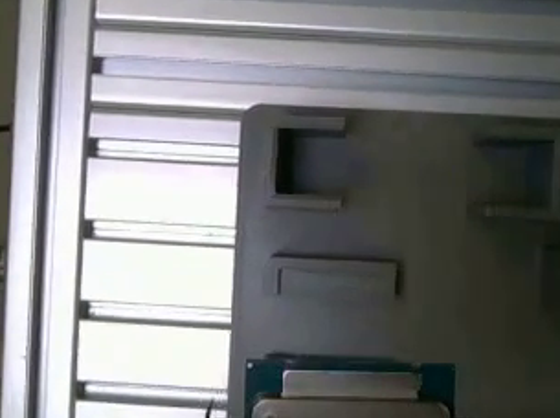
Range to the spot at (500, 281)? 33.9 cm
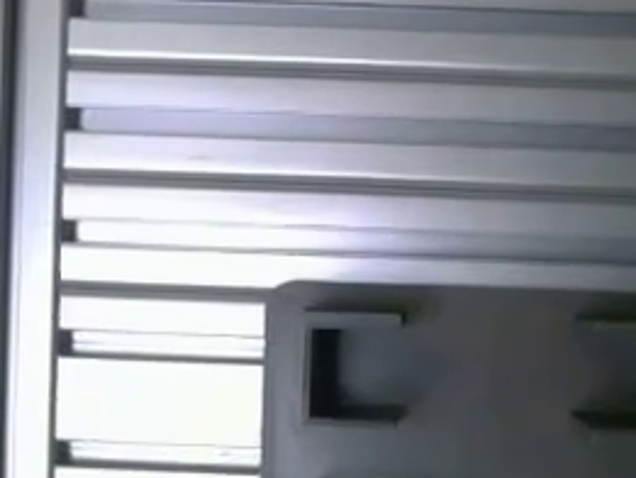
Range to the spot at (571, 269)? 33.6 cm
